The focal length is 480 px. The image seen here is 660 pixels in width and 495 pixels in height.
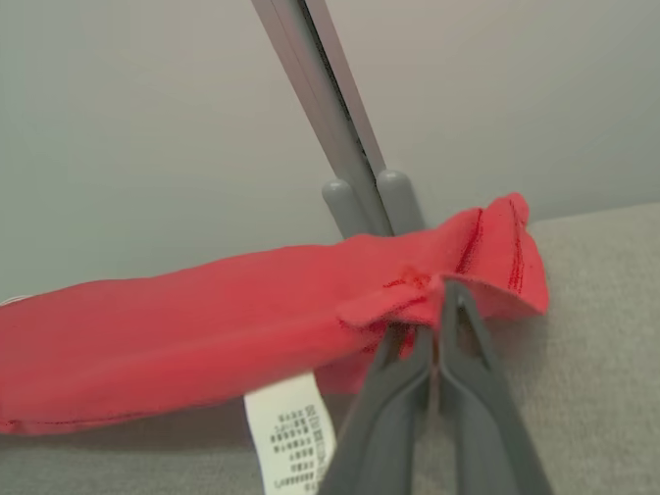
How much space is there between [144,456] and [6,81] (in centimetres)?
54.1

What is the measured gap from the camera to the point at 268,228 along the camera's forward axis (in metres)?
0.668

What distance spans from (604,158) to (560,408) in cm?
41.6

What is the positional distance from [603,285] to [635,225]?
0.051 metres

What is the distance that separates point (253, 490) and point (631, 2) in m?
0.458

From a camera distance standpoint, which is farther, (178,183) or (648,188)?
(178,183)

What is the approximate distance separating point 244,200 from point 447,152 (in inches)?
10.43

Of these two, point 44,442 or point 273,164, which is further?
point 273,164

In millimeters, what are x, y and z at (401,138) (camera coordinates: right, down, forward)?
(79, -121, 530)

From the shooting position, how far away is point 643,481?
12.6 cm

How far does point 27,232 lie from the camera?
78.8 cm

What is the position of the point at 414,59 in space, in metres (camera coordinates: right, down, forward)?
(0.082, -0.183, 0.466)

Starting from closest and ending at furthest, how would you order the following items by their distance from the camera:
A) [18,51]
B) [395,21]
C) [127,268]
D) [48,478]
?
1. [48,478]
2. [395,21]
3. [18,51]
4. [127,268]

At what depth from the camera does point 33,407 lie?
0.228m

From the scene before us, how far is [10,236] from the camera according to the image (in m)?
0.805

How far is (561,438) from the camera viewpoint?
0.483 ft

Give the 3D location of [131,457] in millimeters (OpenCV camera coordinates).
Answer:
(-83, 90, 223)

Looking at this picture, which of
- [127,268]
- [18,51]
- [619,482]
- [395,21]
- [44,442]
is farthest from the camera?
[127,268]

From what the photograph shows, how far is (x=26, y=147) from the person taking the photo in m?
0.668

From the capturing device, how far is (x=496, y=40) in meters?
0.431

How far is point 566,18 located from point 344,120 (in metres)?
0.250

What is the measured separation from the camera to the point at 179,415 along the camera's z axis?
0.231 m

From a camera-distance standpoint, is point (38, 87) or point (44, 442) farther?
point (38, 87)
